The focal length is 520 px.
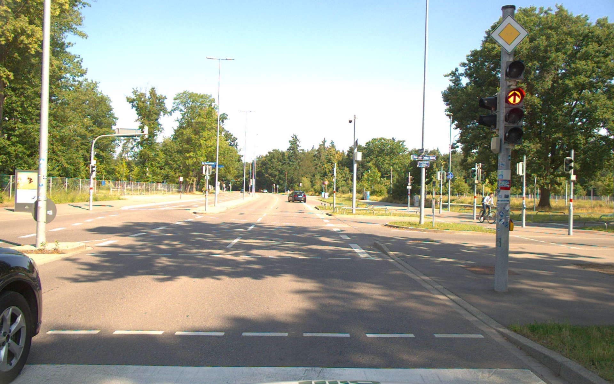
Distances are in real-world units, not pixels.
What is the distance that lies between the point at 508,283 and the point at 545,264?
313 cm

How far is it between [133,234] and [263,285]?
10.3m

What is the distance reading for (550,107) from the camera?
5154cm

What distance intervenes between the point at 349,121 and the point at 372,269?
940 inches

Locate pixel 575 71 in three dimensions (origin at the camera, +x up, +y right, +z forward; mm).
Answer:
(9923, 23373, 45815)

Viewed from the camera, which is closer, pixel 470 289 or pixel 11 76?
pixel 470 289

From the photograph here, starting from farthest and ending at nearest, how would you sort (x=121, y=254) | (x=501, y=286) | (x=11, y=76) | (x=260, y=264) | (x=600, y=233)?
(x=11, y=76), (x=600, y=233), (x=121, y=254), (x=260, y=264), (x=501, y=286)

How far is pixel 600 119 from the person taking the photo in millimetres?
45475

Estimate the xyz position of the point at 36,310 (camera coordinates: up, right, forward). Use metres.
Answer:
(-0.97, -2.31, 4.33)

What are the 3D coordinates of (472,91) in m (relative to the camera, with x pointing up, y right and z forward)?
(9.10, 15.80, 50.71)

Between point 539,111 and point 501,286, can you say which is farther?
point 539,111

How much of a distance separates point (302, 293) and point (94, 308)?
289 cm

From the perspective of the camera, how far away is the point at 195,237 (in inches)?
646

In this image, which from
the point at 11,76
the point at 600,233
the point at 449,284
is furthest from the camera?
the point at 11,76

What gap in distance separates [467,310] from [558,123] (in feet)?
153

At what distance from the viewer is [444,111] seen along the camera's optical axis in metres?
55.9

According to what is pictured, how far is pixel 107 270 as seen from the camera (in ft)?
32.0

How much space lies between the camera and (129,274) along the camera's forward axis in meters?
9.15

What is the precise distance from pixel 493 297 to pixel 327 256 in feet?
16.8

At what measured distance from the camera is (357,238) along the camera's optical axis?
54.9ft

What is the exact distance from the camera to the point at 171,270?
9.75m

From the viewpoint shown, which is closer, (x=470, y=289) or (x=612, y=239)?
(x=470, y=289)

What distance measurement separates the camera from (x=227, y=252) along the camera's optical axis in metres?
12.5
